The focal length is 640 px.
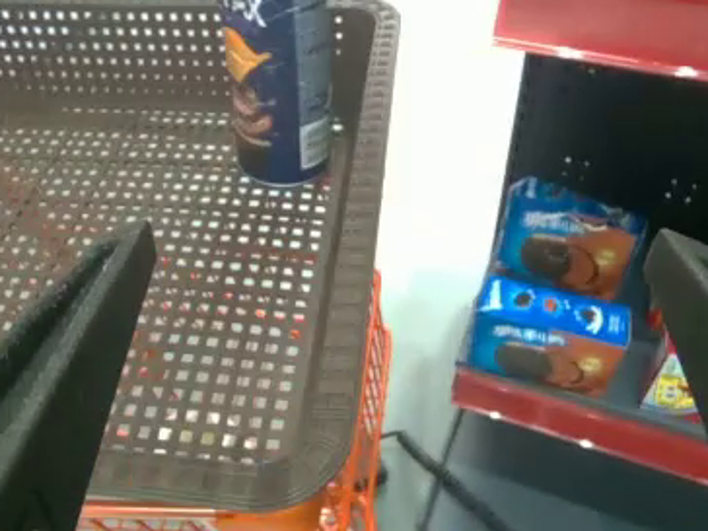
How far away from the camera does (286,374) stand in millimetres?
331

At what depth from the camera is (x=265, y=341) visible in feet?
1.13

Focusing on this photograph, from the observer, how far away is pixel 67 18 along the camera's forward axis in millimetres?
455

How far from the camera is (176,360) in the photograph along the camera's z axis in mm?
337

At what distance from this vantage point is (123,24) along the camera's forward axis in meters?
0.45

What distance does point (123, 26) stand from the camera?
45.4 centimetres

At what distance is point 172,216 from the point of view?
0.41m

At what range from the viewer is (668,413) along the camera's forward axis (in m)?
0.54

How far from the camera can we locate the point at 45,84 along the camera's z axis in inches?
19.13
